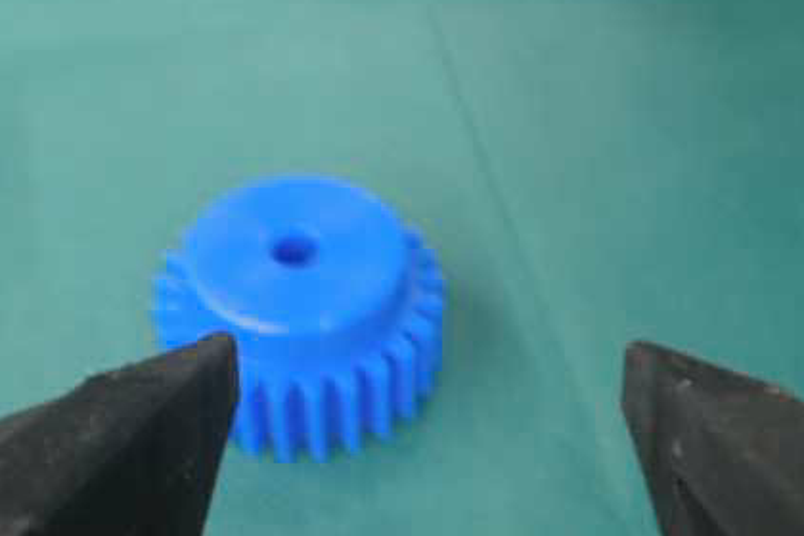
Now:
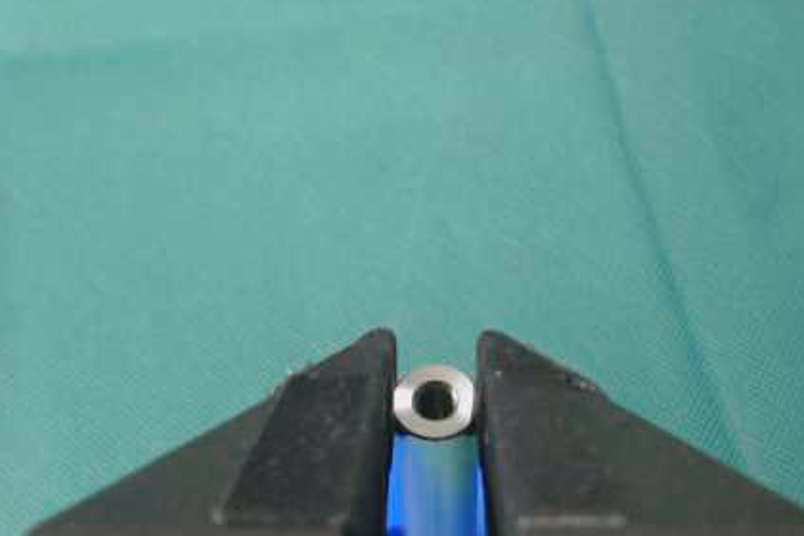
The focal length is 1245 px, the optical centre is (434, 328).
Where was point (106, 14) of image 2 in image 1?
[95, 20]
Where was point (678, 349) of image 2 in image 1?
[486, 193]
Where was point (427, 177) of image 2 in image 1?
[318, 105]
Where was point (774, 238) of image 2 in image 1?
[552, 132]
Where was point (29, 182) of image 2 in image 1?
[44, 115]
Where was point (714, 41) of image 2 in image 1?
[516, 26]
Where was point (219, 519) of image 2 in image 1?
on the gripper
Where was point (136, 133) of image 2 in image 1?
[118, 86]
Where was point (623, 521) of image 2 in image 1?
on the gripper
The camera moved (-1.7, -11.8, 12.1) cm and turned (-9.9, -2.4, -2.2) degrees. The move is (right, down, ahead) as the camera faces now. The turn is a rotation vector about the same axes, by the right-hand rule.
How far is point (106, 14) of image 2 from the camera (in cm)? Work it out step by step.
Same point in image 1: (95, 20)
Lens distortion: small
Without the rotation = (95, 20) rotated by (9.9, 2.4, 2.2) degrees = (148, -229)
Parallax in y = -229 - 14 = -243 px
Pixels from centre = -229 - 328 = -557 px
Depth = (focal length * move down - pixels from centre * move ahead) / parallax = (1245 * (-11.8) - (-557) * 12.1) / (-243) = (-14691 - (-6739.7)) / (-243) = -7951.3 / (-243) = 32.7 cm
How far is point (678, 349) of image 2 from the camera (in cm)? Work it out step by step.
Same point in image 1: (486, 193)
Lens distortion: small
Without the rotation = (486, 193) rotated by (9.9, 2.4, 2.2) degrees = (551, -29)
Parallax in y = -29 - 349 = -378 px
Pixels from centre = -29 - 328 = -357 px
Depth = (focal length * move down - pixels from centre * move ahead) / parallax = (1245 * (-11.8) - (-357) * 12.1) / (-378) = (-14691 - (-4319.7)) / (-378) = -10371.3 / (-378) = 27.4 cm
